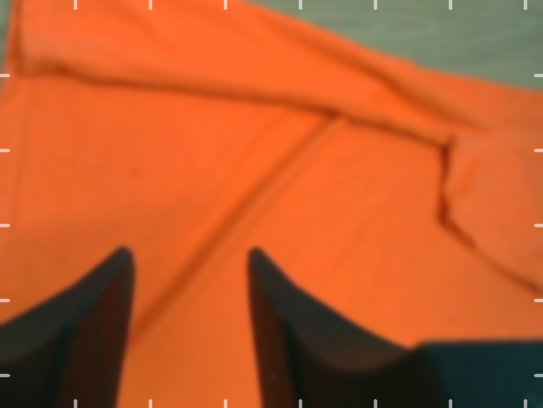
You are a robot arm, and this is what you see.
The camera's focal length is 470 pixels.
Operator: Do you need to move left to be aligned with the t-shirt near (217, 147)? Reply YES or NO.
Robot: NO.
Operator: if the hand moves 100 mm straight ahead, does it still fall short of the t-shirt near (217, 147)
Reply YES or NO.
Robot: YES.
